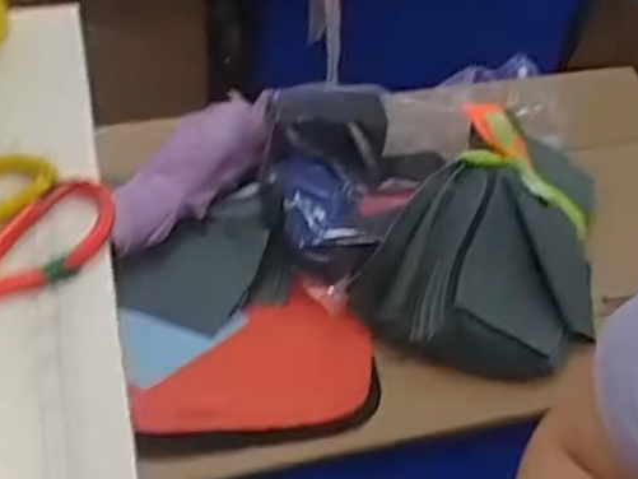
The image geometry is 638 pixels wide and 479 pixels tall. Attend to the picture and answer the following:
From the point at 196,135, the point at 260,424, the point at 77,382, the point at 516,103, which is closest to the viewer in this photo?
the point at 77,382

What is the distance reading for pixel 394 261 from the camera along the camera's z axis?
728 millimetres

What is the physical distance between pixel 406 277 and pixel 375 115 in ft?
0.659

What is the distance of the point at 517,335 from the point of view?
2.356ft

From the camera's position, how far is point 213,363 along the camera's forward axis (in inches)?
27.86

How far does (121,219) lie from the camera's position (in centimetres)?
75.7

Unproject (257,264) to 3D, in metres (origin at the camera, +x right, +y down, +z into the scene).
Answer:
(-0.053, 0.022, 0.763)

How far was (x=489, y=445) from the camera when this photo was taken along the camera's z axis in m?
0.676

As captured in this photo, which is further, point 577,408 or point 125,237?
point 125,237

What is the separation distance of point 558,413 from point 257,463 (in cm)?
27.7

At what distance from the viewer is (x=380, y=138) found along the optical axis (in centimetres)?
87.6

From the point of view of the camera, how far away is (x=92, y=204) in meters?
0.489

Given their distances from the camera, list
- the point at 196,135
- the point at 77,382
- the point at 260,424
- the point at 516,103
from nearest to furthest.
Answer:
the point at 77,382, the point at 260,424, the point at 196,135, the point at 516,103

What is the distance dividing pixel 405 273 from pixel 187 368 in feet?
0.630

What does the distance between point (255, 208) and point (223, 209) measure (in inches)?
1.18

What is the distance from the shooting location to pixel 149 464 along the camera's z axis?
0.641 metres

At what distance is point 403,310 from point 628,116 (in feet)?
1.389

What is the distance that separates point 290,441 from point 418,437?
98mm

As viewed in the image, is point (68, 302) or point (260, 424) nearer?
point (68, 302)

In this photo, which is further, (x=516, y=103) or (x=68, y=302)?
(x=516, y=103)

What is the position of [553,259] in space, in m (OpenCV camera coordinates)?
(0.205, 0.017, 0.763)

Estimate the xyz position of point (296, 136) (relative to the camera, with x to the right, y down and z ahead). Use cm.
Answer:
(-2.0, -9.2, 78.7)

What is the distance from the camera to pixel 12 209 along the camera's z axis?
482 millimetres
